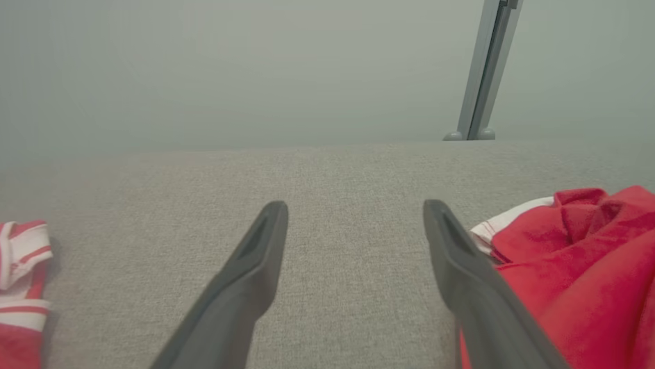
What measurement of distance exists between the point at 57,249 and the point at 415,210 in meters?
0.253

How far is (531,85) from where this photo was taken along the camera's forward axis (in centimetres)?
63.9

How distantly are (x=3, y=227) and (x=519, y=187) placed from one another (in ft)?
1.245

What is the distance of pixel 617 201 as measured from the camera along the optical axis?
17.2 centimetres

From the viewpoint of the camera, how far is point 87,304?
202 mm

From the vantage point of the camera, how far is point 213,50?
56.9 centimetres

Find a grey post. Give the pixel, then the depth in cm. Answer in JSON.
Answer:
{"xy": [497, 26], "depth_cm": 58.2}

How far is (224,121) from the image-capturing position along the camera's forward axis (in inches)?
24.99

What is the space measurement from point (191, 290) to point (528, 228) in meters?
0.216

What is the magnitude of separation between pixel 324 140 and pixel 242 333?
60.7 cm

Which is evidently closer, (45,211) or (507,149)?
(45,211)

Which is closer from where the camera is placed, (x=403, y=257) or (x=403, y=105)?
(x=403, y=257)

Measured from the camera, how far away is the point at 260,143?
664 millimetres

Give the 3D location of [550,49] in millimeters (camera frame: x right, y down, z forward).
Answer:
(420, -256, 597)

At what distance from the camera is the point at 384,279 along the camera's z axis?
0.203 m

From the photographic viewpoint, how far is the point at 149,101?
0.606 metres

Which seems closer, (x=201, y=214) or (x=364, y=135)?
(x=201, y=214)

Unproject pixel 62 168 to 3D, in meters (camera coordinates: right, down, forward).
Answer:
(-0.260, -0.016, 0.355)
